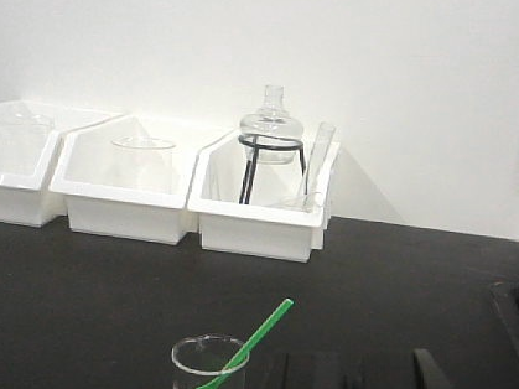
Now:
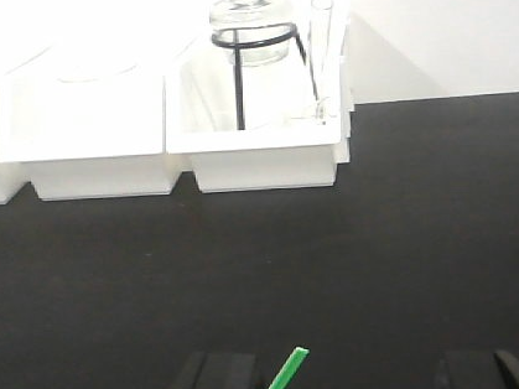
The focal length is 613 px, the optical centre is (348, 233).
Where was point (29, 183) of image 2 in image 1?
[61, 217]
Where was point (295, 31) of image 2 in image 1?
[301, 146]
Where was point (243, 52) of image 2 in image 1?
[260, 151]
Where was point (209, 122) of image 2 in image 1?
[221, 197]
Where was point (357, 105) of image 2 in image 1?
[333, 217]
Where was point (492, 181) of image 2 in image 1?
[427, 282]
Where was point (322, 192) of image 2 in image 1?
[297, 265]
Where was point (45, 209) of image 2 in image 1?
[73, 237]
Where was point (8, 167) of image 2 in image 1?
[51, 200]
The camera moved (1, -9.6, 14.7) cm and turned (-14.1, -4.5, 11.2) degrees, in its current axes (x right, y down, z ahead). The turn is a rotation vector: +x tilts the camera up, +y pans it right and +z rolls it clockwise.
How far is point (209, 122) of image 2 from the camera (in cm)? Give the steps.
Match in image 1: (221, 197)
Lens distortion: small
With the camera's turn undone = (221, 197) rotated by (14.1, 4.5, -11.2) degrees = (247, 65)
Parallax in y = 65 − 122 = -57 px
Pixels from centre = 65 − 233 = -168 px
Depth = (focal length × move down − pixels from centre × move ahead) / parallax = (613 × (-9.6) − (-168) × 14.7) / (-57) = (-5884.8 − (-2469.6)) / (-57) = -3415.2 / (-57) = 59.9 cm
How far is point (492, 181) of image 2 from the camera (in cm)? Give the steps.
Match in image 1: (427, 282)
Lens distortion: small
With the camera's turn undone = (427, 282) rotated by (14.1, 4.5, -11.2) degrees = (471, 109)
Parallax in y = 109 − 181 = -72 px
Pixels from centre = 109 − 233 = -124 px
Depth = (focal length × move down − pixels from centre × move ahead) / parallax = (613 × (-9.6) − (-124) × 14.7) / (-72) = (-5884.8 − (-1822.8)) / (-72) = -4062 / (-72) = 56.4 cm
